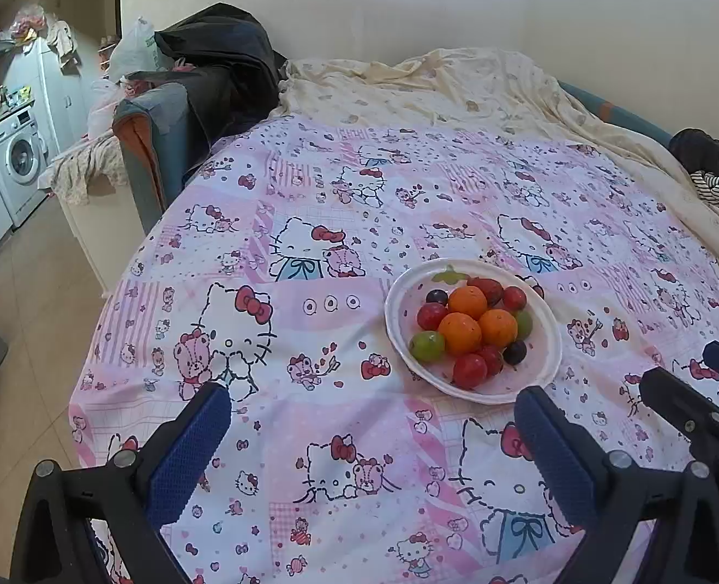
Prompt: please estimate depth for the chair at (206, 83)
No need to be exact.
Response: About 58 centimeters

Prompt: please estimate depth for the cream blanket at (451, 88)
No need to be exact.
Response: About 114 centimeters

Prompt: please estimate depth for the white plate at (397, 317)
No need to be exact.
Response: About 34 centimeters

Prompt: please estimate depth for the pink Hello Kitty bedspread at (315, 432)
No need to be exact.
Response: About 24 centimeters

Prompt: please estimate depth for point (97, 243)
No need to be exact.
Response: About 69 centimeters

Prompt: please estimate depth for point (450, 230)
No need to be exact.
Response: About 47 centimeters

